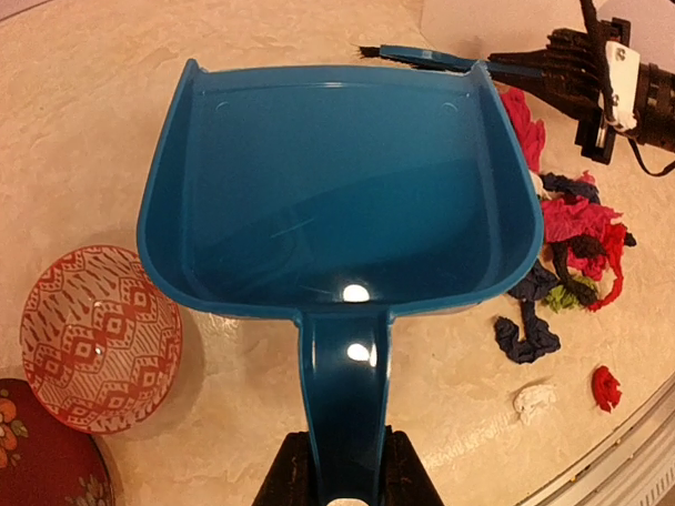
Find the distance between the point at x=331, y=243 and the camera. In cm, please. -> about 13 centimeters
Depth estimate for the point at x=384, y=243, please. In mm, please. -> about 125 millimeters
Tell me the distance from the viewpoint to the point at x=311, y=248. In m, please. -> about 0.12 meters
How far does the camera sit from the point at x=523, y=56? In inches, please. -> about 9 inches
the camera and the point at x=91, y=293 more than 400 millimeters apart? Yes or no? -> no
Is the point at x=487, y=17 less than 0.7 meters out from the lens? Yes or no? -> yes
